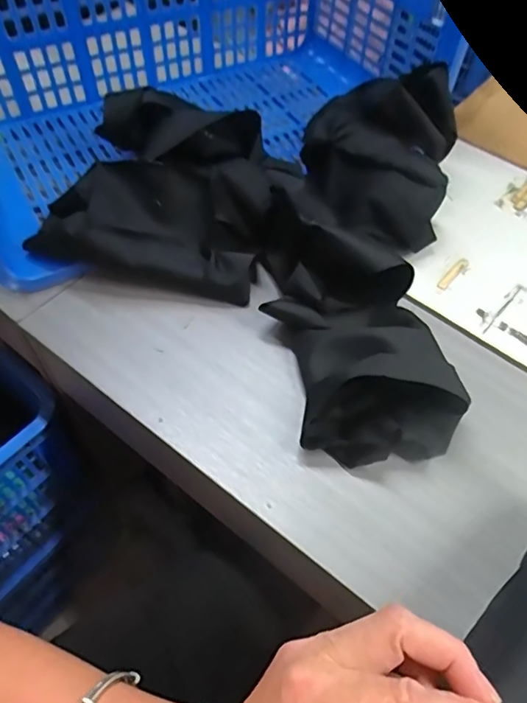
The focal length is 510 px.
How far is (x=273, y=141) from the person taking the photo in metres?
0.72

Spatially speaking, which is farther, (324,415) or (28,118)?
(28,118)

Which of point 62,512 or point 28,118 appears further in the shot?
point 62,512

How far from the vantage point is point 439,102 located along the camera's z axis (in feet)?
1.94

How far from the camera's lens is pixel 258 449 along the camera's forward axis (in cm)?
47.2

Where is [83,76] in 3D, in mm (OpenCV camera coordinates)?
(-251, -384, 705)

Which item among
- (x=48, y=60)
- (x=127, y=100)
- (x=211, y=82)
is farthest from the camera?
(x=211, y=82)

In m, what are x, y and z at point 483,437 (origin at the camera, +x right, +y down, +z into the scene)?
(0.209, 0.082, 0.481)

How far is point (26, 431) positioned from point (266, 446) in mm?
320

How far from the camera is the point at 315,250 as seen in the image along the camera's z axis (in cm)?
50.4

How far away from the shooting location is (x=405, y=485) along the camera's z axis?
1.518ft

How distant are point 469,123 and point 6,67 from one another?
656mm

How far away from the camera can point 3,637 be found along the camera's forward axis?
30.9 cm

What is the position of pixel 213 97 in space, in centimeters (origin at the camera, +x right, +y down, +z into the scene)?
(-7.7, -39.3, 78.3)

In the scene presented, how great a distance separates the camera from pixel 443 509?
44.9 cm

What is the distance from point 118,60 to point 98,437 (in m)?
0.54

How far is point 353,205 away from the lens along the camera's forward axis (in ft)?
1.93

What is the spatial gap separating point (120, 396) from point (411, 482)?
0.29 m

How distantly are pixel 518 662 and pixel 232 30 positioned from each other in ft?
2.76

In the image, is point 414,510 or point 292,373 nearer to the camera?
point 414,510

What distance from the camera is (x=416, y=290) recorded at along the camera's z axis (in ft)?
1.83

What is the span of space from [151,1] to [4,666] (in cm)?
76.3

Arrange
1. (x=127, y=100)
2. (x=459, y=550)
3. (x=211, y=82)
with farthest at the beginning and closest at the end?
(x=211, y=82), (x=127, y=100), (x=459, y=550)
